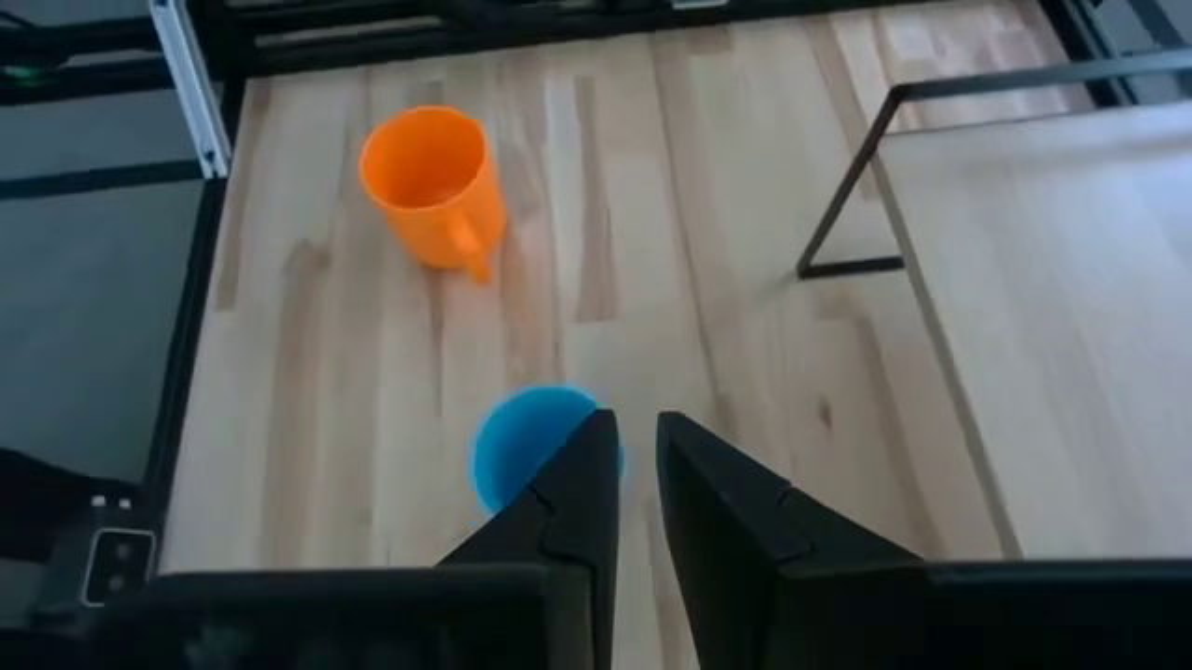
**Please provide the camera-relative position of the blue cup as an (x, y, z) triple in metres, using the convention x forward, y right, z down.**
[0.371, -0.042, 0.069]

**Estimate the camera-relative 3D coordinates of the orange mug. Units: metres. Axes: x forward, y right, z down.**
[0.451, -0.121, -0.116]

